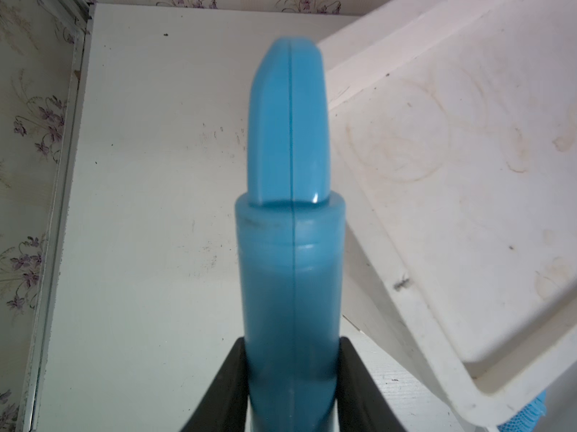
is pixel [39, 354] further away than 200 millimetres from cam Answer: yes
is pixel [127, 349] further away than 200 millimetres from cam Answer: yes
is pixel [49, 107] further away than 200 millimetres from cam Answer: yes
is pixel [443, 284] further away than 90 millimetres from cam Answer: yes
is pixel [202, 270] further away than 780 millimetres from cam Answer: no
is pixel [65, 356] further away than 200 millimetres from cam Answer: yes
